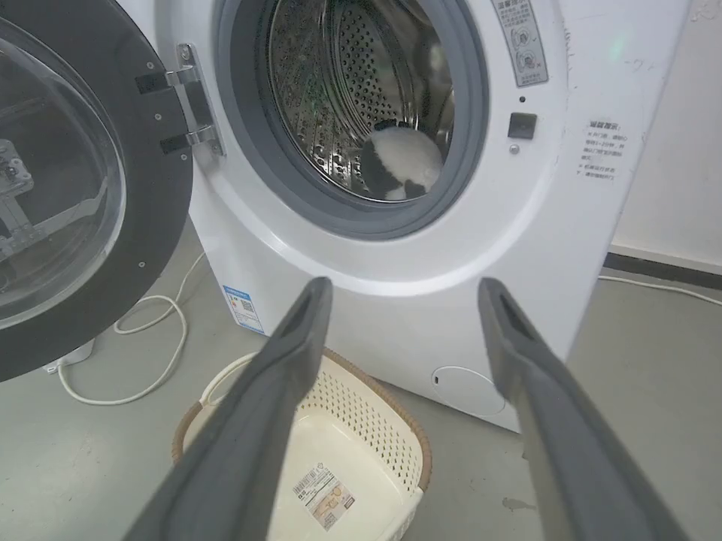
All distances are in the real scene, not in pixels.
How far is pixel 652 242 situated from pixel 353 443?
0.78 metres

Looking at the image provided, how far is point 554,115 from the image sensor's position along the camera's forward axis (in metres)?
0.29

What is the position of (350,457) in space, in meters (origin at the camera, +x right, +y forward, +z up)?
(-0.016, 0.577, -0.291)

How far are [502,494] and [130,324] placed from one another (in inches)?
33.78

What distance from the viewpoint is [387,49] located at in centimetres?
68.4

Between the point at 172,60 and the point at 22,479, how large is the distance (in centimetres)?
70.3

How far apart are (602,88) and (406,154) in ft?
1.29

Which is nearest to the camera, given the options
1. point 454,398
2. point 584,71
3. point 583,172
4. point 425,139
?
point 584,71

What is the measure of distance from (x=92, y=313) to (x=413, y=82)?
647 millimetres

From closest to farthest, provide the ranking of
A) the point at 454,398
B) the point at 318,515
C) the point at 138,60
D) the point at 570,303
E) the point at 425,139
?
the point at 570,303 < the point at 138,60 < the point at 318,515 < the point at 454,398 < the point at 425,139

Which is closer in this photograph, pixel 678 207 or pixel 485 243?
pixel 485 243

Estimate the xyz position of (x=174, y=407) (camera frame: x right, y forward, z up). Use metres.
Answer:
(-0.338, 0.697, -0.249)

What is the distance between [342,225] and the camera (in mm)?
505

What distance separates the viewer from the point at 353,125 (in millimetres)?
680

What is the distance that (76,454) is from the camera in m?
0.65

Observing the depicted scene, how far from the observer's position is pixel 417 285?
484 millimetres

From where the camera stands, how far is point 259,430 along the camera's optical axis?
0.07m

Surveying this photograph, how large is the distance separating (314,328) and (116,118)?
46.4 cm

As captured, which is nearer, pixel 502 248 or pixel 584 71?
pixel 584 71

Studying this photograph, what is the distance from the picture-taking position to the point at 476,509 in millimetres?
505

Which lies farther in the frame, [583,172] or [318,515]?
[318,515]

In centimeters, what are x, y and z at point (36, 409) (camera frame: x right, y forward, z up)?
(-62.0, 73.4, -26.7)

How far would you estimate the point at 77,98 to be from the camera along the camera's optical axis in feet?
1.30
